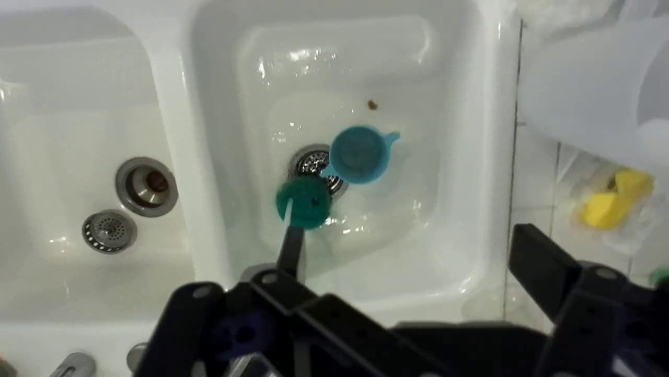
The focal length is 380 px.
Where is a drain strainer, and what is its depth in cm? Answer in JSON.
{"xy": [310, 160], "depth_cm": 68.8}
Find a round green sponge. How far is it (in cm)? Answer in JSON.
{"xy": [305, 189], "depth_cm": 67.5}
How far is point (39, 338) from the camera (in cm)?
56.4
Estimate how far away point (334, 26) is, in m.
0.612
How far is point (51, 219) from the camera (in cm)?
70.7
